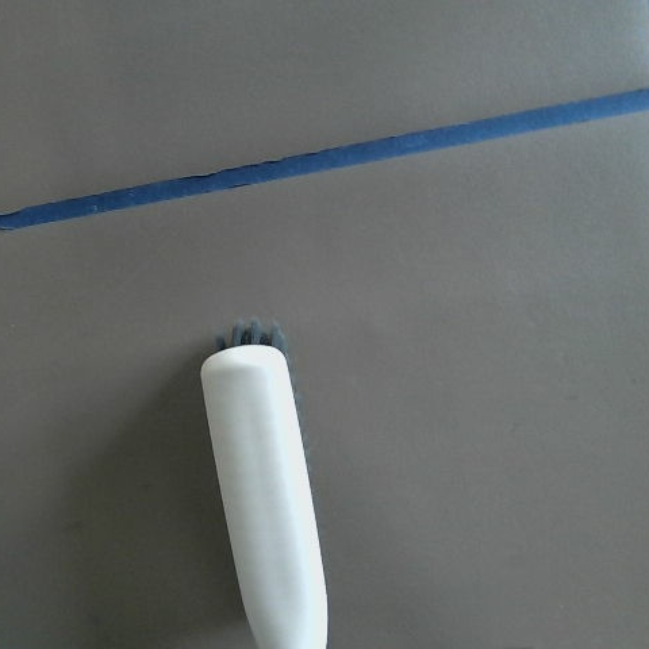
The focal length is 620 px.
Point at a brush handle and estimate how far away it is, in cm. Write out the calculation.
Pixel: (261, 465)
Edge pixels: (224, 507), (310, 492)
Size in pixels = √((310 - 224)² + (507 - 492)²) = 87 px
Actual size ≈ 3.9 cm
Distance = focal length · actual size / size in pixels = 620 · 3.9 / 87 = 27.8 cm
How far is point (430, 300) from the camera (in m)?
0.32
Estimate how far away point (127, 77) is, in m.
0.32
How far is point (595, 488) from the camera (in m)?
0.32
